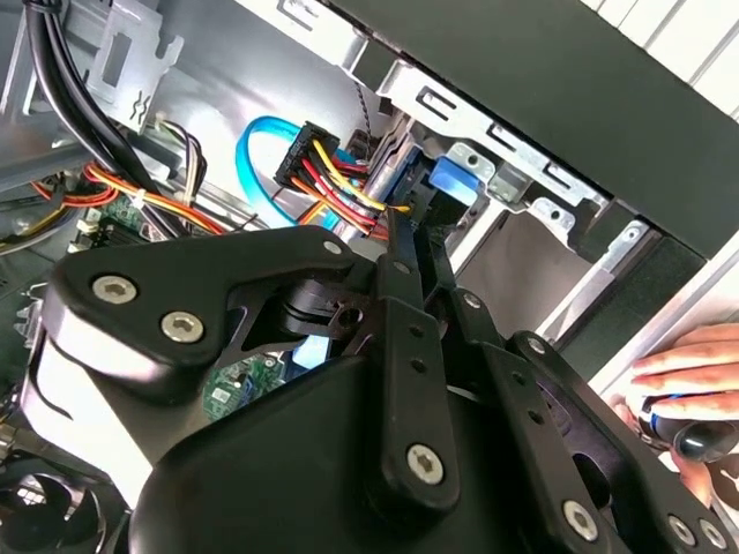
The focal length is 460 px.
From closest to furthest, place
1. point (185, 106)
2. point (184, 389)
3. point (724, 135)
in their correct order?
point (184, 389) < point (724, 135) < point (185, 106)

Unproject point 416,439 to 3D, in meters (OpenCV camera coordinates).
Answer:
(0.007, 0.024, 0.068)

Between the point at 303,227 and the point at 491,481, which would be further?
the point at 303,227

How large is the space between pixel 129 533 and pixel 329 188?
0.423ft

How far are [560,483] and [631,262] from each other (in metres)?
0.109

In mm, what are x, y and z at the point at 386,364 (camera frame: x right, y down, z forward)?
(3, 16, 81)

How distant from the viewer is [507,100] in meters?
0.132

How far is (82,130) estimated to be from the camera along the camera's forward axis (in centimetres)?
19.7

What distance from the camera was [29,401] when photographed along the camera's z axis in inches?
3.15

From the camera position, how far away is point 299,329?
114mm

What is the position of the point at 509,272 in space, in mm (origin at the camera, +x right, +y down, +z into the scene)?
(81, -1, 261)

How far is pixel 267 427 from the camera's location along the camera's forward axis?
0.218ft

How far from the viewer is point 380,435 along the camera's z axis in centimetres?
6.7

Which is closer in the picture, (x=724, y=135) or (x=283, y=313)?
(x=283, y=313)

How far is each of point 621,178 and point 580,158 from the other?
0.59 inches

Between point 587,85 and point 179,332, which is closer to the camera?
point 179,332

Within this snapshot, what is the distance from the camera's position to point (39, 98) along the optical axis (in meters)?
0.212

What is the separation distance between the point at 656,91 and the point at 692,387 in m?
0.301

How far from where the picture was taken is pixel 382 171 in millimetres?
169

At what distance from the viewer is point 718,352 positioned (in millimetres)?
338

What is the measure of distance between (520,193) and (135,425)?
0.139 metres

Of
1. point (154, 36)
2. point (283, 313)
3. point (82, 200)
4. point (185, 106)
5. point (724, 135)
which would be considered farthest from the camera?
point (185, 106)

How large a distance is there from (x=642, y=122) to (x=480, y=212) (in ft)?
0.185
